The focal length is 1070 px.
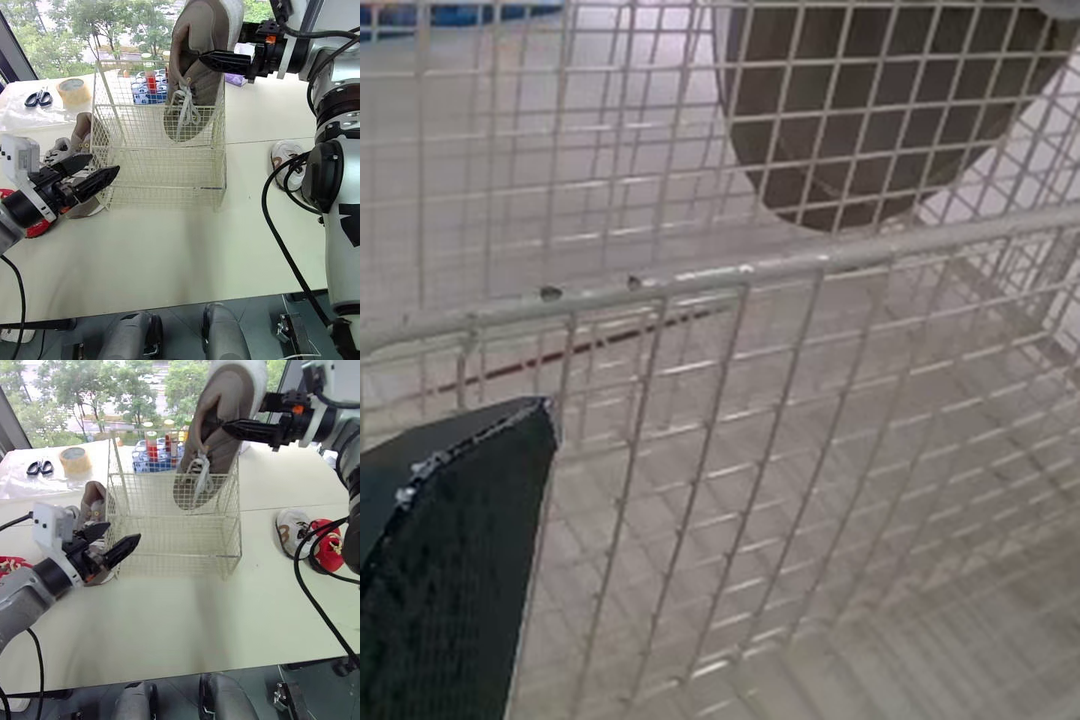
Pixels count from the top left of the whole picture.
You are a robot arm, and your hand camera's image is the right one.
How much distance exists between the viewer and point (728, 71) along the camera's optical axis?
0.890 feet

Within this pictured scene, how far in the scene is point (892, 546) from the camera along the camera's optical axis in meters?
0.297

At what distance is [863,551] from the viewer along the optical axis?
29.3 centimetres

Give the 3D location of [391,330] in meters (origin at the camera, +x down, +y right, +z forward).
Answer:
(-0.003, -0.036, 0.120)

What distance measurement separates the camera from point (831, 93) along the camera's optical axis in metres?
0.277

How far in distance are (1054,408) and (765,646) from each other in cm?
14.8

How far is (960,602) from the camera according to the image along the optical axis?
28.8 centimetres

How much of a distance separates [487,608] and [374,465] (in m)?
0.015

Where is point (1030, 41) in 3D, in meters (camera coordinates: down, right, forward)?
(-0.092, 0.090, 0.297)

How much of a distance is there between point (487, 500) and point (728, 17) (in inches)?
7.93

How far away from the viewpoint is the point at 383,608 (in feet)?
0.222

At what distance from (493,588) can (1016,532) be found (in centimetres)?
25.3

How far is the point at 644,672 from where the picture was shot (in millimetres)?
252

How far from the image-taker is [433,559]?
2.96 inches

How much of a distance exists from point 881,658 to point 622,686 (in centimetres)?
6.6

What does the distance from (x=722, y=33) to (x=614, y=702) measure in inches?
6.39

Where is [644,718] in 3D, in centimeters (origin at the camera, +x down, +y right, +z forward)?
(8.1, -1.6, 24.4)

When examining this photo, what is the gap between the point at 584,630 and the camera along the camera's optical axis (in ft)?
0.842
